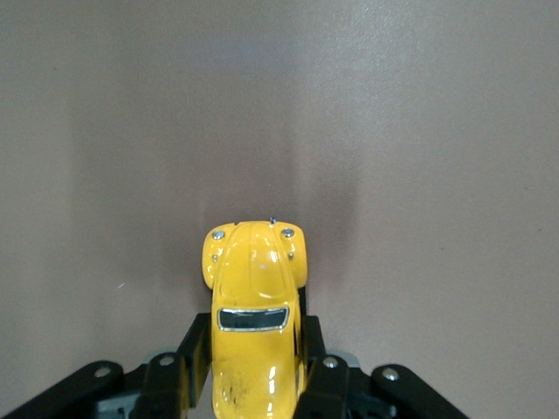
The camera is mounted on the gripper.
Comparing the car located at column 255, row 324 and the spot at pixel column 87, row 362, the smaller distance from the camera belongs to the car located at column 255, row 324.
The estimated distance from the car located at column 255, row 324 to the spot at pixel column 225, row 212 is 6 cm.
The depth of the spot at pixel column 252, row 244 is 14 cm.
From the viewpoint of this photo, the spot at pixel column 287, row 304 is 14 cm away.
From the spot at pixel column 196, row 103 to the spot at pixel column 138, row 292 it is 10 cm.
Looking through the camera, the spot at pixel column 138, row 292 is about 17 cm away.
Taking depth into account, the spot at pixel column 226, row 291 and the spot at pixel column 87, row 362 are 10 cm apart.
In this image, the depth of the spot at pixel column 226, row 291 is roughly 13 cm.
